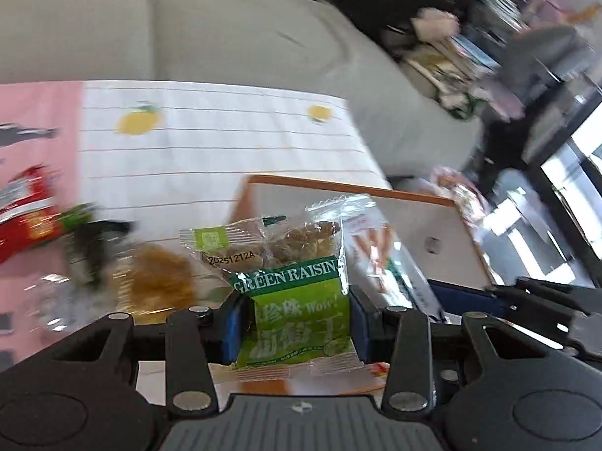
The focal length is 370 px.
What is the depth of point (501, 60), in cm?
109.6
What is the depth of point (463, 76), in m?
1.01
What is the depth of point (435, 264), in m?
0.50
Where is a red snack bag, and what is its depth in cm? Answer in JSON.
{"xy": [18, 217], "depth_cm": 27.9}
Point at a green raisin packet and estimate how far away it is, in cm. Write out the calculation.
Position in the image: (287, 263)
Edge pixels: (262, 217), (290, 364)
Apparent span = √((290 - 262)² + (364 - 217)²) = 150 px
Real span ≈ 5.8 cm
Depth = focal length × real span / apparent span = 370 × 5.8 / 150 = 14.3 cm
